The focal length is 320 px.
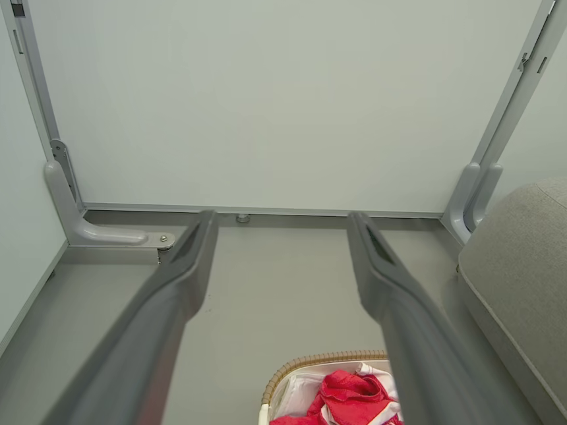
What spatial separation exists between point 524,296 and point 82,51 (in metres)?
0.866

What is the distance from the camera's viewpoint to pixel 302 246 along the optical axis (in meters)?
0.836

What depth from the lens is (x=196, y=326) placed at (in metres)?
0.615

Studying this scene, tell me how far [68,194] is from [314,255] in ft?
1.817

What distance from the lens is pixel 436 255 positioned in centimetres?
86.4

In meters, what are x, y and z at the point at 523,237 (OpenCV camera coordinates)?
(0.392, 0.041, 0.526)

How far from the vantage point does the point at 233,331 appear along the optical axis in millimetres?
617

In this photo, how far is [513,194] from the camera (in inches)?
22.77

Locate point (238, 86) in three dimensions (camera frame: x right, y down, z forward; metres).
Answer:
(-0.090, -0.254, 0.634)

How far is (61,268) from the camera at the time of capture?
0.682m

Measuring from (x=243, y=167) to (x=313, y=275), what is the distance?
11.81 inches

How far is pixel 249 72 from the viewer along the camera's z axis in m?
0.620

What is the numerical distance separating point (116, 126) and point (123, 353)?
2.275ft

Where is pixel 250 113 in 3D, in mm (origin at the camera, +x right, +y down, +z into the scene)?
(-68, -210, 667)

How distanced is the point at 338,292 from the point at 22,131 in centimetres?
66.3

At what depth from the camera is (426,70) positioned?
2.189 ft

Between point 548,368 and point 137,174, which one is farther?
point 137,174

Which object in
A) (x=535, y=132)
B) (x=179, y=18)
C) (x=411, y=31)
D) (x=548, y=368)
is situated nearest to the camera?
(x=548, y=368)

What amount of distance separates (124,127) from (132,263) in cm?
30.1

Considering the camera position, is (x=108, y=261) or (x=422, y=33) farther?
(x=108, y=261)

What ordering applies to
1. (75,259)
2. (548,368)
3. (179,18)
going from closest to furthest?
(548,368), (179,18), (75,259)

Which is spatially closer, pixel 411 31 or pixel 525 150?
pixel 411 31

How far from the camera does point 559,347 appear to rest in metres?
0.455
